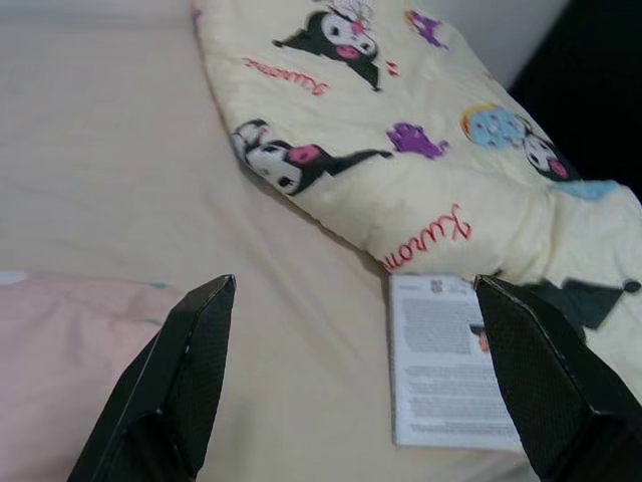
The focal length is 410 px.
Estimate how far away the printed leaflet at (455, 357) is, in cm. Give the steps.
Real size ≈ 20.5 cm
Endpoints: (454, 276), (458, 447)
Size in pixels = √((458 - 454)² + (447 - 276)²) = 171 px
Depth = focal length · real size / size in pixels = 410 · 20.5 / 171 = 49.2 cm
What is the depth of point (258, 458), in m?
0.418
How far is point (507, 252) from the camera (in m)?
0.546
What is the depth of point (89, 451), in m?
0.064
